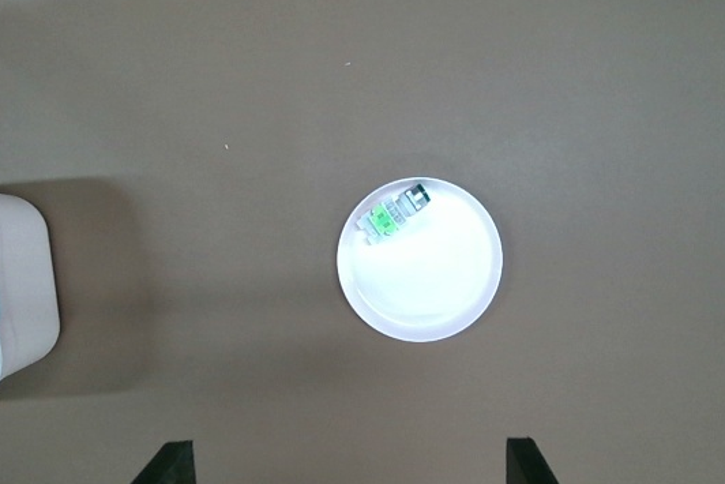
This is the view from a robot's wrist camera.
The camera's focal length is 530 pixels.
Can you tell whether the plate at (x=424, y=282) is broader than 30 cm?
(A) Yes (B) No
(B)
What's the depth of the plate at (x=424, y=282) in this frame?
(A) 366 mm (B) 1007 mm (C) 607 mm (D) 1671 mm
(C)
